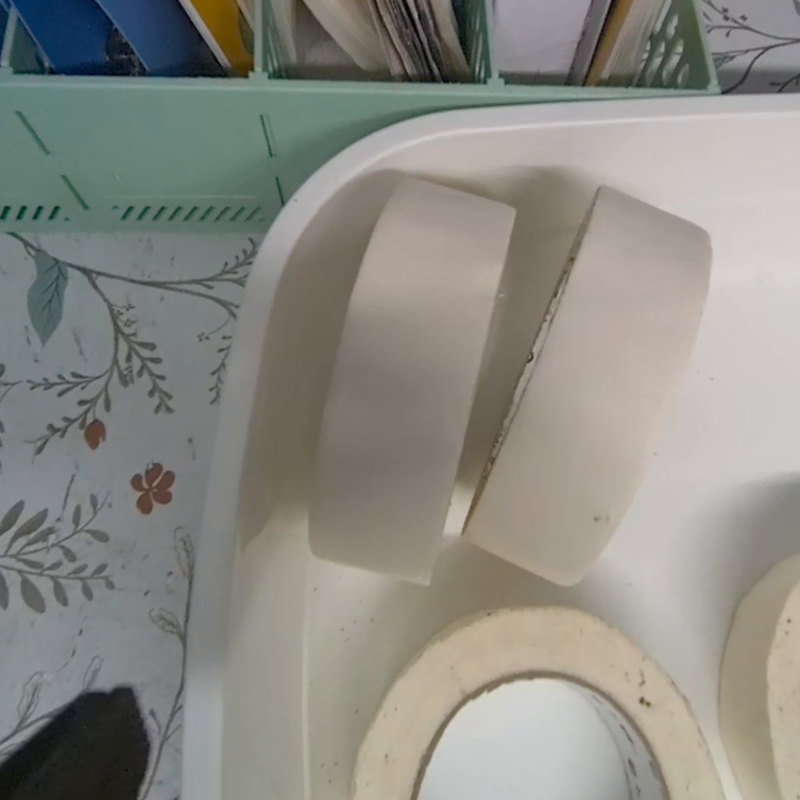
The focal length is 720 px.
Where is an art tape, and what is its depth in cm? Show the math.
Location: (416, 332)
Endpoints: (335, 362), (474, 393)
Size in pixels = sqrt((474 - 335)^2 + (393 - 362)^2) = 142 px
Physical size ≈ 3.7 cm
Distance = focal length * physical size / size in pixels = 720 * 3.7 / 142 = 18.8 cm
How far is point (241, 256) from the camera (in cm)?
30.9
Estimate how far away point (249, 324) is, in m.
0.20
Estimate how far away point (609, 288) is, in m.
0.19
